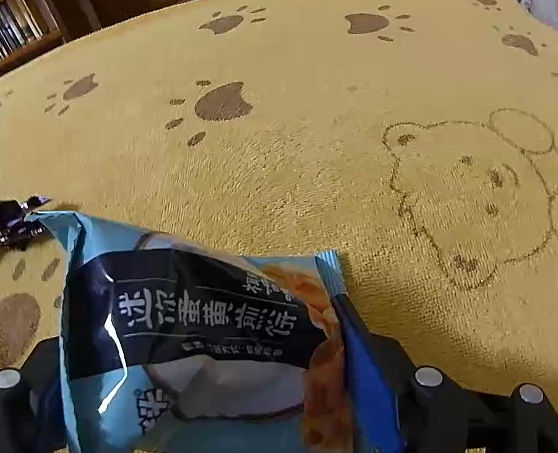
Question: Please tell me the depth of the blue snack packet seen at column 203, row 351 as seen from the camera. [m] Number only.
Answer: 0.078

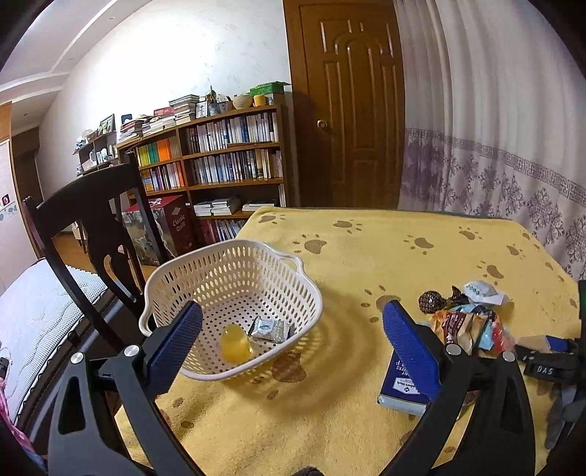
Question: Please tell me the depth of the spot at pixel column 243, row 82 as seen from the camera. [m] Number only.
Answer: 1.389

